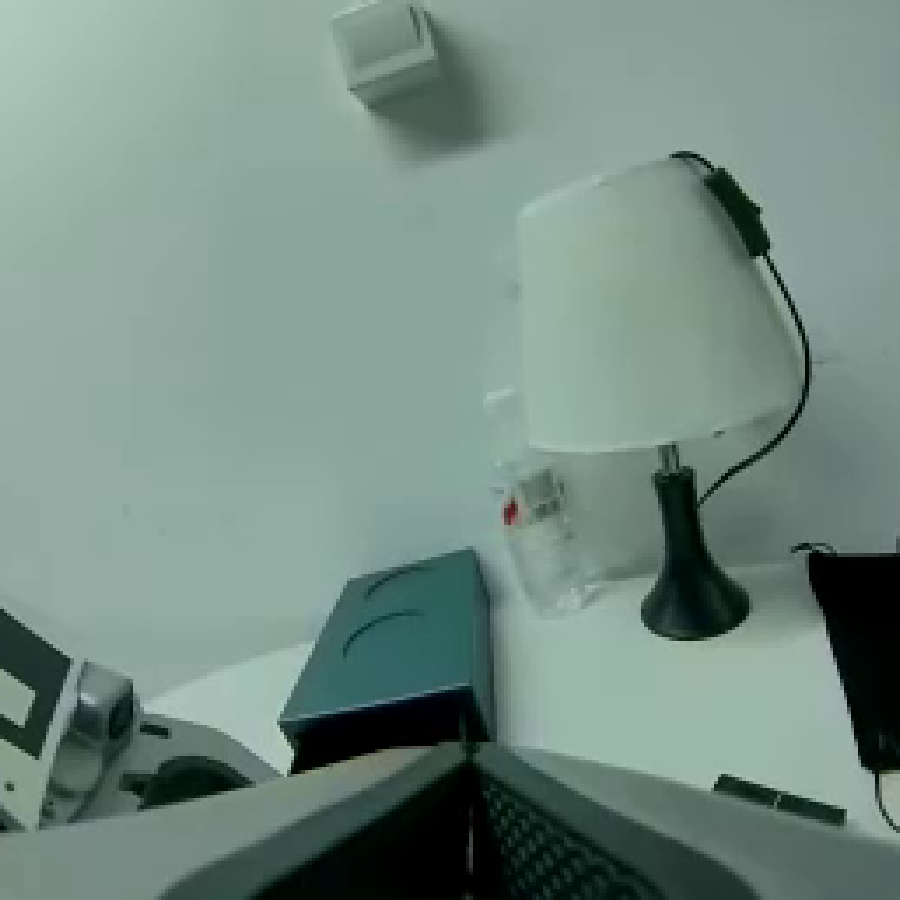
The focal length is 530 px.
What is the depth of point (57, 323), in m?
0.556
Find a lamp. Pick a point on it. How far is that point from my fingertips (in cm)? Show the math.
Where the fingertips would meet: at (447, 735), depth ≈ 10.7 cm
Lamp: at (653, 337), depth ≈ 30.0 cm
Forward = object depth − fingertip depth = 30.0 − 10.7 = 19.3 cm
Right of the fingertips ≈ 11.0 cm
Down from the fingertips ≈ -14.1 cm
Total distance = √(forward² + right² + down²) = √(19.3² + 11.0² + (-14.1)²) = 26.3 cm
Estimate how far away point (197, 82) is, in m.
0.453
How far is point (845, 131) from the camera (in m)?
0.396
